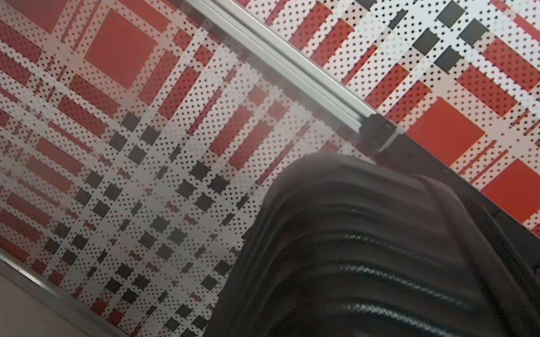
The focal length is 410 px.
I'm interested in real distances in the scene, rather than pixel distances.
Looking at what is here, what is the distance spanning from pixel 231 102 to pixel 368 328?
38.3 centimetres

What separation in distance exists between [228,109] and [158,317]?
1.107 ft

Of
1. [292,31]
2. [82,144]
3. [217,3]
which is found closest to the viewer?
[217,3]

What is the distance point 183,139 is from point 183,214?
0.107m

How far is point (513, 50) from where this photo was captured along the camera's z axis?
489 millimetres

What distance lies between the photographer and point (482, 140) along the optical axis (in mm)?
530

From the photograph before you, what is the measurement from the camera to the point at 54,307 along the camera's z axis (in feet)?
1.844

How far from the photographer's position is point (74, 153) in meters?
0.520

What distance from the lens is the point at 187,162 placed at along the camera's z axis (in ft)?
1.755

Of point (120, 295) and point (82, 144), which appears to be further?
point (120, 295)

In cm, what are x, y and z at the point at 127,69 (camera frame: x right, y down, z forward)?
(-17.6, -11.4, 47.6)

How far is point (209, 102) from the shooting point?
19.68 inches

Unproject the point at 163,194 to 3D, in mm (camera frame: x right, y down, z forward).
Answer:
(-148, 34, 553)

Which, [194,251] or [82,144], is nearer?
[82,144]

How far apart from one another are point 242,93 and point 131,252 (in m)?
0.279

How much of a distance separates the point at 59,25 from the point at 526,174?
1.873 ft

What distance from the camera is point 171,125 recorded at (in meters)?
0.511

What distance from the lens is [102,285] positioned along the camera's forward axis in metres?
0.613

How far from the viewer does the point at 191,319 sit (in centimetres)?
64.4

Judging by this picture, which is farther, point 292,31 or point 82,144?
point 82,144

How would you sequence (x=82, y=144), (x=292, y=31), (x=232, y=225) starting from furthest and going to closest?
(x=232, y=225) > (x=82, y=144) > (x=292, y=31)

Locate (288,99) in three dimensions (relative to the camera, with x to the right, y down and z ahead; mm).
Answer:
(19, -78, 501)
